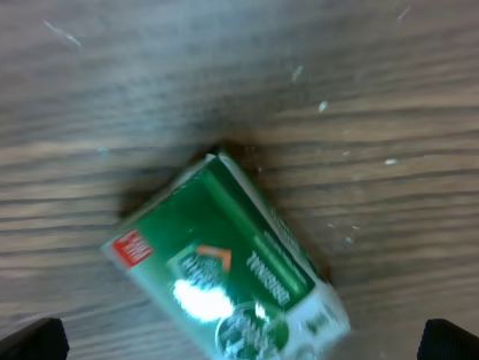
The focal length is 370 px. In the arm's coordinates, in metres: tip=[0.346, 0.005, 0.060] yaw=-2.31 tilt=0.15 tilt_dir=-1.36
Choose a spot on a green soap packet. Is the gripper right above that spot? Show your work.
Green soap packet: pixel (206, 248)
Going straight down, the gripper lands at: (227, 272)
Error right in the picture ~ -0.007 m
Error up in the picture ~ 0.010 m
Picture right, in the arm's axes = (cos(yaw), sin(yaw)) = (cos(-2.31), sin(-2.31)) = (-0.674, -0.739)
Picture up, in the arm's axes = (-sin(yaw), cos(yaw)) = (0.739, -0.674)
Move = error right * picture right + error up * picture up = -0.007 * (-0.674, -0.739) + 0.010 * (0.739, -0.674) = (0.012, -0.002) m
New position = tip + move = (0.346, 0.005) + (0.012, -0.002) = (0.358, 0.003) m
Distance to move = sqrt(0.012**2 + (-0.002)**2) = 0.012 m
Lined up (within 0.02 m)? 0.012 < 0.02, so yes
